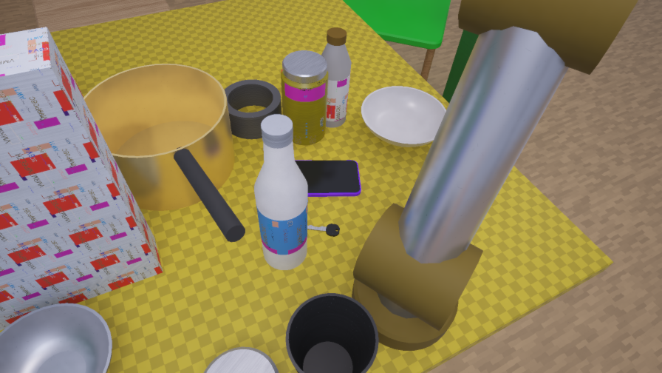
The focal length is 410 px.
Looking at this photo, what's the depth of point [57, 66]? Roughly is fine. Point [57, 66] has a depth from the camera of 326 millimetres.
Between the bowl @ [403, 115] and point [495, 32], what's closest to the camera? Of the bowl @ [403, 115] and point [495, 32], the one in front from the camera's view is point [495, 32].
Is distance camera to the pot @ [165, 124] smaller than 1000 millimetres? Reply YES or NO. YES.
